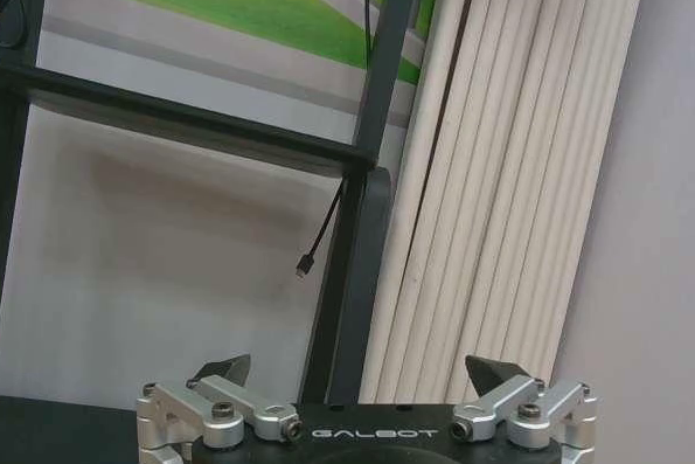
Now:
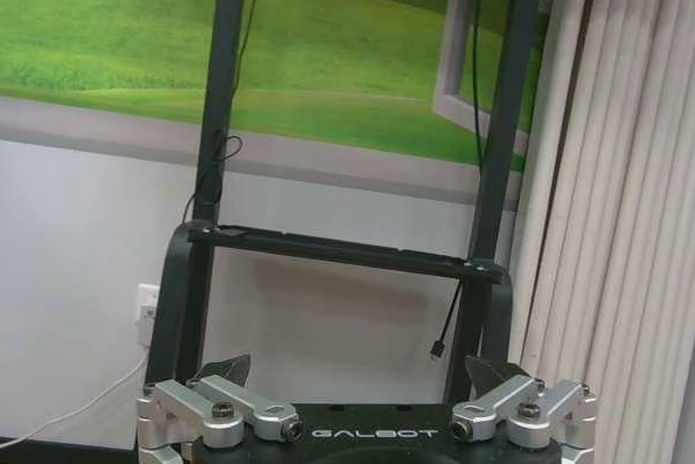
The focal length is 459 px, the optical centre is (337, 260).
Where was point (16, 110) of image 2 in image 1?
out of view
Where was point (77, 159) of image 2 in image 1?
out of view
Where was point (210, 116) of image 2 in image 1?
out of view
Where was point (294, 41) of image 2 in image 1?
out of view
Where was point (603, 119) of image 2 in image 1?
[501, 18]
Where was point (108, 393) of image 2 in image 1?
out of view
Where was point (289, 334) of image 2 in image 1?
[134, 251]
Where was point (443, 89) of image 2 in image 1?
out of view
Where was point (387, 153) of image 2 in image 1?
[265, 41]
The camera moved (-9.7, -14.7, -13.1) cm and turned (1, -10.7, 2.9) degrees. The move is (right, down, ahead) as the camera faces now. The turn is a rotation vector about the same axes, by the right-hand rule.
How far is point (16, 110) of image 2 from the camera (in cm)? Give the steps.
Same point in image 1: out of view, so can't triangulate
Estimated depth: about 89.5 cm
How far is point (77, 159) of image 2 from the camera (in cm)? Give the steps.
Same point in image 1: out of view, so can't triangulate
Estimated depth: about 91.4 cm
